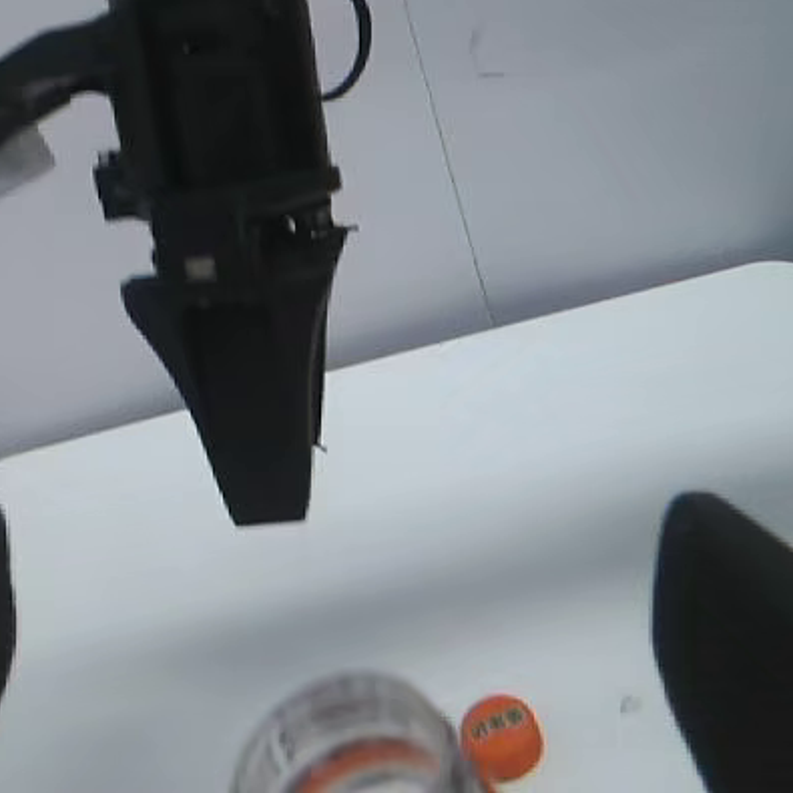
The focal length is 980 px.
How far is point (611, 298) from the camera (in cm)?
67.6
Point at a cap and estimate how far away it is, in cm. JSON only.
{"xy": [496, 735], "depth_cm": 36.3}
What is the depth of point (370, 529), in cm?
50.6
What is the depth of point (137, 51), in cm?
23.9
